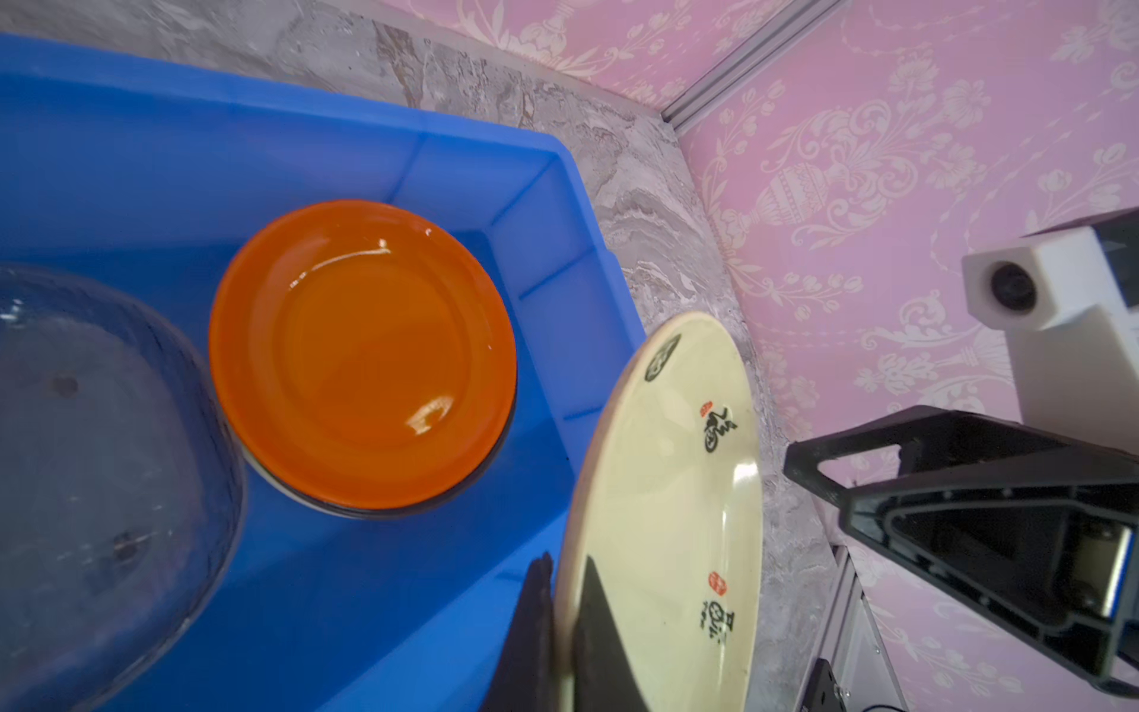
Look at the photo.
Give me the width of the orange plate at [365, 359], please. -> About 14.7 centimeters.
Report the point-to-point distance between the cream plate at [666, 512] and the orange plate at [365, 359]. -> About 16.1 centimeters.
